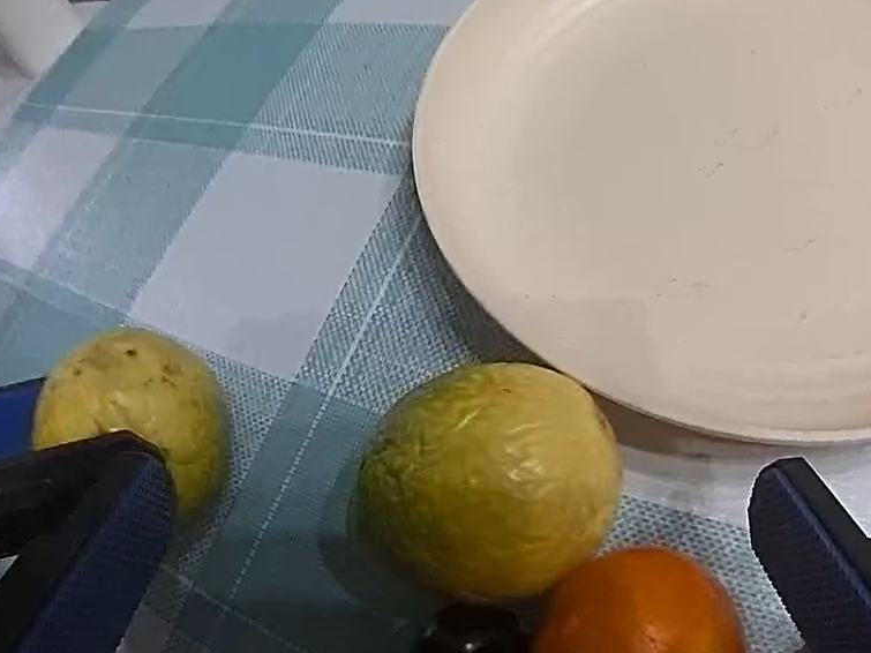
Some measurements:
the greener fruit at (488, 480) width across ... 4.5 centimetres
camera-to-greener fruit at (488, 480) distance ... 11.6 centimetres
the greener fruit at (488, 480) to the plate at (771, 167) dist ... 12.0 centimetres
